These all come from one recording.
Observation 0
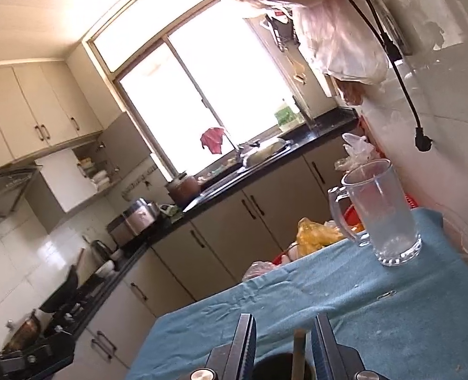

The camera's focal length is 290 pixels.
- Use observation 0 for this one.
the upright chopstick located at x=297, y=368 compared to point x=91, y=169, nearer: the upright chopstick located at x=297, y=368
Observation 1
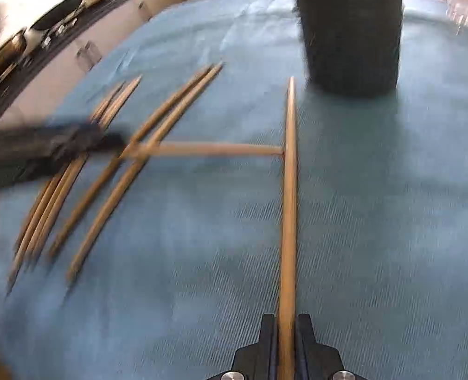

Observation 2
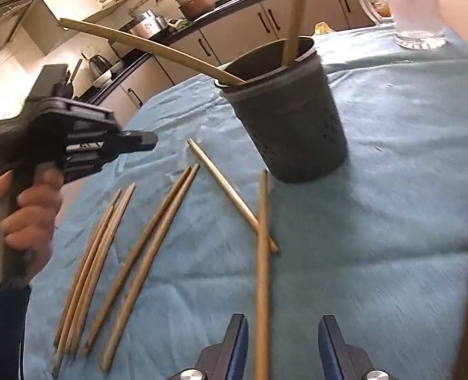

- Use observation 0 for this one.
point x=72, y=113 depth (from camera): 1.93 m
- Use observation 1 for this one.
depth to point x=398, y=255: 0.12 m
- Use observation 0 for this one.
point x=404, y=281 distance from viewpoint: 0.33 m
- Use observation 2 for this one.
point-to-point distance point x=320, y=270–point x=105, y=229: 0.30 m
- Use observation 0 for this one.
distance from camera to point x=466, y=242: 0.50 m
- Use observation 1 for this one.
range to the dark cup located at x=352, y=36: 0.16 m
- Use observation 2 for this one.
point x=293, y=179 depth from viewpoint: 0.23 m
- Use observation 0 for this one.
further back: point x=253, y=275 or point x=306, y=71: point x=306, y=71
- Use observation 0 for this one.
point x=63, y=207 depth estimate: 1.60 m
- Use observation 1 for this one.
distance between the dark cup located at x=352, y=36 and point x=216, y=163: 0.13 m
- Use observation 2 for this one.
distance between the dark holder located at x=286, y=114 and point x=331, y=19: 1.34 m
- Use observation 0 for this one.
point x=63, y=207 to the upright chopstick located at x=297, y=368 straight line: 1.83 m
